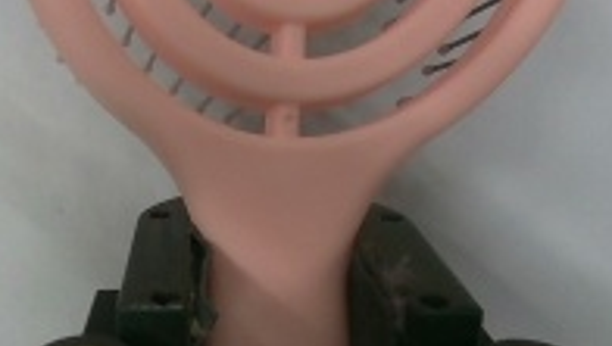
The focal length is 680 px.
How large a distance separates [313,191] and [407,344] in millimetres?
19

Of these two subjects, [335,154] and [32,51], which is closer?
[335,154]

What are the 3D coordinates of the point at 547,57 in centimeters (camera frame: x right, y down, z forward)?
(4.5, -2.2, 14.0)

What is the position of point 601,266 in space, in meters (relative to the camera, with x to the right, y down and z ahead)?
(0.053, 0.018, 0.133)

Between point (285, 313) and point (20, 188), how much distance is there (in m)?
0.069

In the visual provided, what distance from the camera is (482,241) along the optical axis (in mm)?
130

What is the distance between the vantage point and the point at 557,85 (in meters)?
0.139

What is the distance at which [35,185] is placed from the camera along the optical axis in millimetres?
119

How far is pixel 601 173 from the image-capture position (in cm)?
13.7

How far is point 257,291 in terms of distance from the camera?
0.239 ft

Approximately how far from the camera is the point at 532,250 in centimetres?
13.1

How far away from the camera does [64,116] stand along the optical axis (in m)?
0.123

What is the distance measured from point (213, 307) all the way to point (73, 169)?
6.0 centimetres

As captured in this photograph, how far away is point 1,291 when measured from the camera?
115 mm

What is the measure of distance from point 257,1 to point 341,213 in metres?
0.024

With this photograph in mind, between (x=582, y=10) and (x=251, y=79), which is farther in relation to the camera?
(x=582, y=10)

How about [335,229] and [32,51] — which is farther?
[32,51]
